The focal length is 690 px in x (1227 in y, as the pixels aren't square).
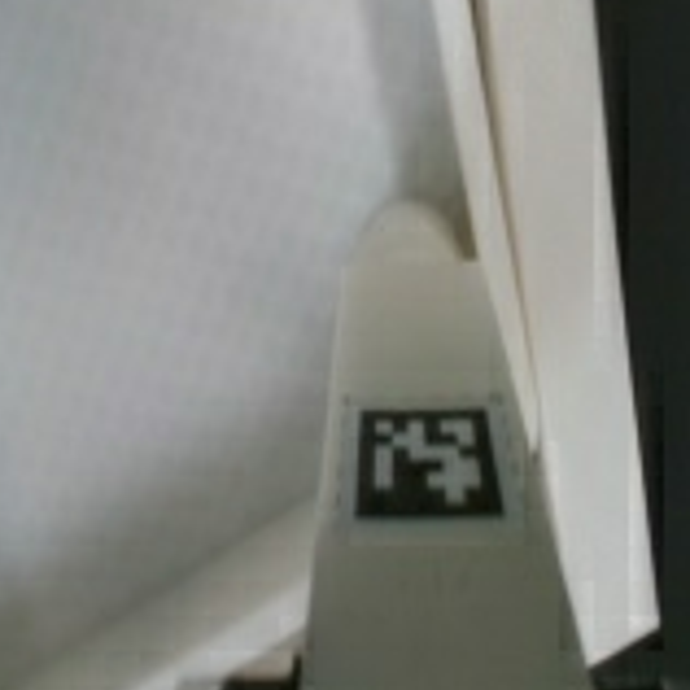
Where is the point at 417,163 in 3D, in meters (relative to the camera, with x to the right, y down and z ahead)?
(0.018, -0.026, 0.174)

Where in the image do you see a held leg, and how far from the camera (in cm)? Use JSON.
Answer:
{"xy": [556, 264], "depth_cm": 15.1}

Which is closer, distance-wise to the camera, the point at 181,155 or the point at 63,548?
the point at 181,155

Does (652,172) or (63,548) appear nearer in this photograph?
(652,172)

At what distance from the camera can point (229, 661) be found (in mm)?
177

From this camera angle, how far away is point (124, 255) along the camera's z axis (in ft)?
0.598

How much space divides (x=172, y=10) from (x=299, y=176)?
3.7 centimetres

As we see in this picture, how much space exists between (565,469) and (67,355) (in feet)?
0.424

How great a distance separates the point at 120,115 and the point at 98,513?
0.063 meters

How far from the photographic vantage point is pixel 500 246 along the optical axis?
153mm

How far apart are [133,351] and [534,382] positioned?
104 mm

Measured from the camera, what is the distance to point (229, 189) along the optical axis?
17.8cm

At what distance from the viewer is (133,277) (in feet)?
0.602

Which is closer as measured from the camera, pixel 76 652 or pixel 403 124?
pixel 403 124

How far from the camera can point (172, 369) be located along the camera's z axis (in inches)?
7.39

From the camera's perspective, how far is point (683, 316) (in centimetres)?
18.0

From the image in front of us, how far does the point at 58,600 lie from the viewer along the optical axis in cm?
20.2

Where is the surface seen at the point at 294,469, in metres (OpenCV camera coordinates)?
(-0.014, 0.019, 0.192)
